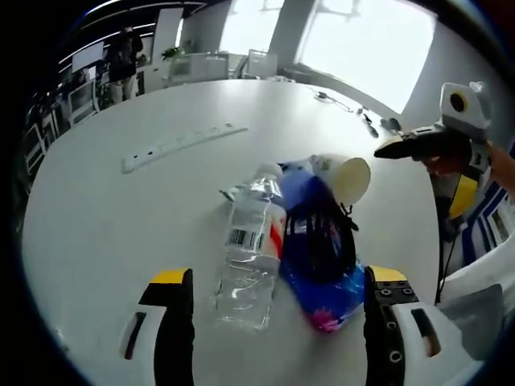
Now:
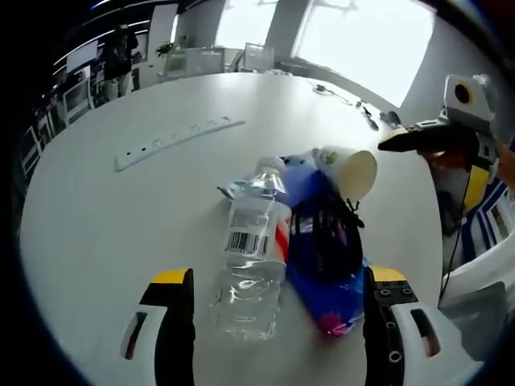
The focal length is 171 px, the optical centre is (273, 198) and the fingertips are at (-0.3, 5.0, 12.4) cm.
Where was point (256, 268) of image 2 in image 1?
[253, 262]
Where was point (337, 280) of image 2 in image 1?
[330, 279]
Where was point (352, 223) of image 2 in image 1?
[346, 226]
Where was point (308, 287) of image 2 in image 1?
[302, 285]
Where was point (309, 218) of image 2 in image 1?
[304, 220]
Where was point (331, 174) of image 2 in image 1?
[327, 180]
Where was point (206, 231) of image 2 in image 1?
[207, 231]
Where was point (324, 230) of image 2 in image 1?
[317, 231]
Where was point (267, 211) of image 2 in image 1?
[264, 212]
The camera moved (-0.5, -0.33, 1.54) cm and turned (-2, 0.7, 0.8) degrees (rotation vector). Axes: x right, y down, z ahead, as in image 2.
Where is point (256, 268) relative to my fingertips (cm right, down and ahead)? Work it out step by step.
Match in image 1: (253, 262)
Lens distortion: too large to triangulate
Depth ≈ 10.9 cm
Right of the camera ≈ -1.2 cm
Down from the camera ≈ 4.8 cm
Offset = (right, down, depth) − fingertips = (-1.2, 4.8, 10.9) − (-0.3, 5.0, 12.4) = (-0.9, -0.2, -1.5) cm
Between the fingers? yes
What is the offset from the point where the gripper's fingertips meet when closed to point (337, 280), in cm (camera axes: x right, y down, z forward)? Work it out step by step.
Match in image 1: (330, 279)
Lens distortion: too large to triangulate
Depth ≈ 15.7 cm
Right of the camera ≈ 6.7 cm
Down from the camera ≈ 8.6 cm
Offset = (right, down, depth) − fingertips = (6.7, 8.6, 15.7) − (-0.3, 5.0, 12.4) = (7.0, 3.6, 3.3) cm
Between the fingers? no
